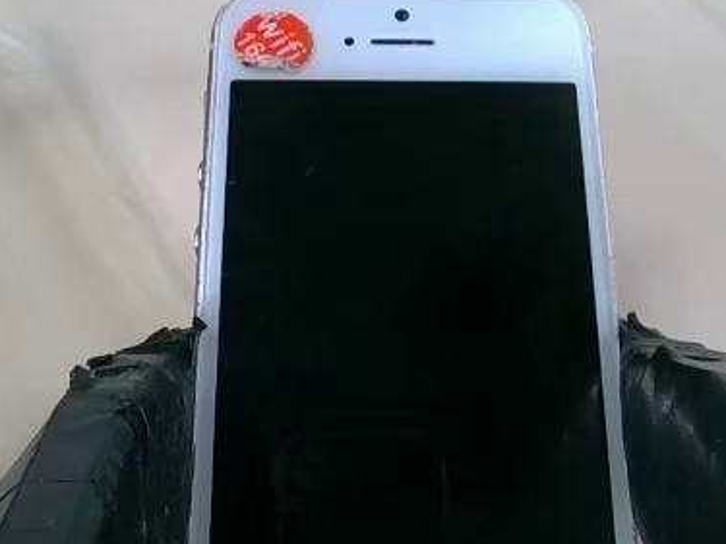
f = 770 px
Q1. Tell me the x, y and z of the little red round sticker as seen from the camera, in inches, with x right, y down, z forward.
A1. -0.3, -1.6, 4.7

